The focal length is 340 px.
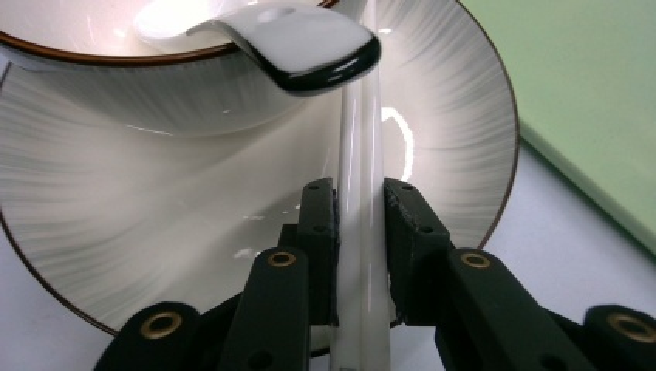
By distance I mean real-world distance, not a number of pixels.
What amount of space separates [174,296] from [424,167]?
0.337 feet

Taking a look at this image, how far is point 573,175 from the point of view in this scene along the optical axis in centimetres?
14.3

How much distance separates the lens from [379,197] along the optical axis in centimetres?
9.3

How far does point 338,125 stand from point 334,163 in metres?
0.018

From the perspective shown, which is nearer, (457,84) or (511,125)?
(511,125)

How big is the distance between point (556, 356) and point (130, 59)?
88mm

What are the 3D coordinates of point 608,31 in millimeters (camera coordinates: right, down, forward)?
(158, -87, 188)

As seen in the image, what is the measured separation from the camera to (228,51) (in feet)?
0.224

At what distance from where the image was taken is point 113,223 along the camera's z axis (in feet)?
0.378

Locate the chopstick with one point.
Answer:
[361,155]

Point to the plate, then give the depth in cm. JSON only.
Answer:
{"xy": [155, 209], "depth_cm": 12.3}

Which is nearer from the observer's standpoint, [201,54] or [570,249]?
[201,54]

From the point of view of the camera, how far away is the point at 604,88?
171mm

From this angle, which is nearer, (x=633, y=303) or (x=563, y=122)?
(x=633, y=303)

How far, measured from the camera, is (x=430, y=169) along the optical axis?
0.134m

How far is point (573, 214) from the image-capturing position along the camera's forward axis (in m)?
0.143

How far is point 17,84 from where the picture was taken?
115 millimetres

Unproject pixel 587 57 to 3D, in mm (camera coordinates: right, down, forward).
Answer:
(139, -69, 179)

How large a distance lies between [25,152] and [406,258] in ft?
0.410
